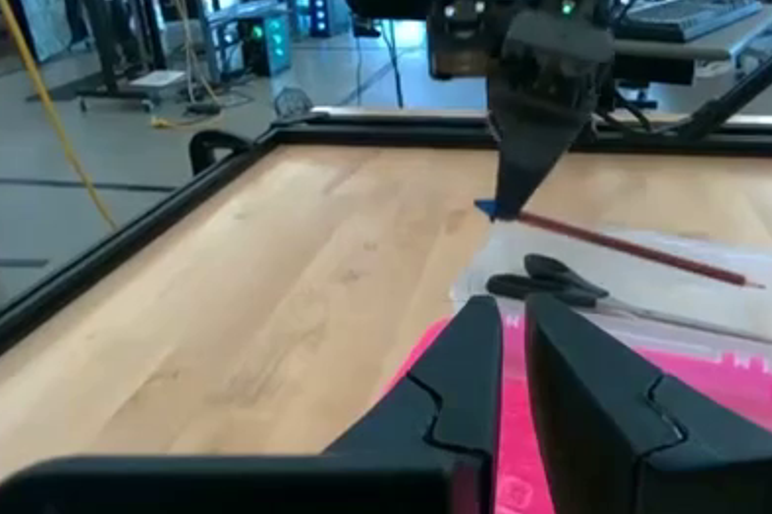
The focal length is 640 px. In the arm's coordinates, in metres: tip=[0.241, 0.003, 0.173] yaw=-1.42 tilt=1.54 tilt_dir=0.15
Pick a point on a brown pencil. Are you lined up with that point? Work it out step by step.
Brown pencil: pixel (629, 250)
Spot straight below the gripper: below the picture
Offset right in the picture ≈ 0.129 m
Offset up in the picture ≈ 0.348 m
Picture right, in the arm's axes = (cos(yaw), sin(yaw)) = (cos(-1.42), sin(-1.42)) = (0.150, -0.989)
Picture up, in the arm's axes = (-sin(yaw), cos(yaw)) = (0.989, 0.150)
Move = offset right · picture right + offset up · picture up = 0.129 · (0.150, -0.989) + 0.348 · (0.989, 0.150) = (0.364, -0.075) m
Goal = tip + move = (0.241, 0.003) + (0.364, -0.075) = (0.605, -0.072) m
Length of the move = √(0.364² + (-0.075)²) = 0.372 m
Lined up (within 0.02 m)? 0.372 ≥ 0.02, so no
